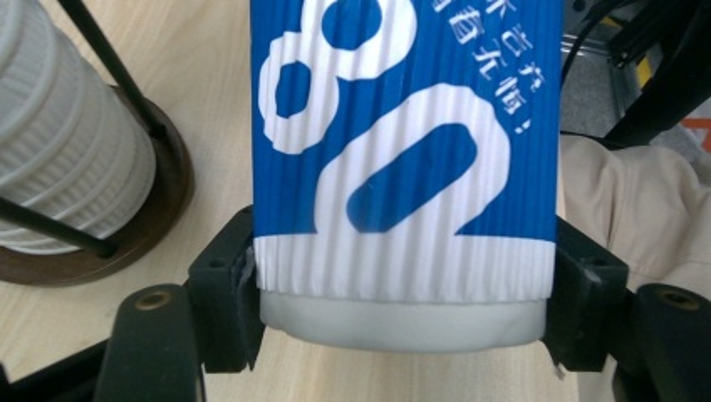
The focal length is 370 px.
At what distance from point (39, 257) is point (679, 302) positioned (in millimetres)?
223

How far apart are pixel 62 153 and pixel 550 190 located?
0.479 feet

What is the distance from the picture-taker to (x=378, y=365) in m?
0.176

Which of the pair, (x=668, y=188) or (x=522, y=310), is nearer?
(x=522, y=310)

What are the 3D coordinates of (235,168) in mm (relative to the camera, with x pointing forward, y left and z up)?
(203, 67, 18)

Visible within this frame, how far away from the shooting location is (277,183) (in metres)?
0.063

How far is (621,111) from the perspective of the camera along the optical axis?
114.2 centimetres

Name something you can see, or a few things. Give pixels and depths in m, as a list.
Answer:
- cup [403, 168]: 0.058 m

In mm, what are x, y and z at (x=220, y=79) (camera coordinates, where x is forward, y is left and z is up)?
(222, 83, 75)

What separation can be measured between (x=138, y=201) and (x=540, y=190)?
173 millimetres

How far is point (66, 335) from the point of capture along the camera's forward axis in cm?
16.3

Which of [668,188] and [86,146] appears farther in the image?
[668,188]

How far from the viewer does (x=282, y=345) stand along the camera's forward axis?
174mm

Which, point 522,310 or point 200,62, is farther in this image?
point 200,62

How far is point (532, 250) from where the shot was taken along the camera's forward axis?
6.2 cm

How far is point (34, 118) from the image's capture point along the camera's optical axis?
108mm

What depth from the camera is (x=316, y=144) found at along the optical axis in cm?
6.0

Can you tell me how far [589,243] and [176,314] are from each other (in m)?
0.081
